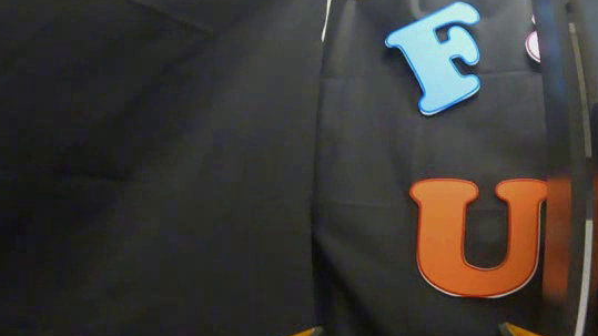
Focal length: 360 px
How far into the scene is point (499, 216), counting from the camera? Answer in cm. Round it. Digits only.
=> 71
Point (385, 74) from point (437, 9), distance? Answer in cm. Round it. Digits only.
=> 29
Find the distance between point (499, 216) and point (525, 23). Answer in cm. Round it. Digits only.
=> 62
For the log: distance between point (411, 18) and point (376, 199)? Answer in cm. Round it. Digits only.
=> 63
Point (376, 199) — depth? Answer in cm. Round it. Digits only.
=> 86
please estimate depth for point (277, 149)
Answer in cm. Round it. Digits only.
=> 85
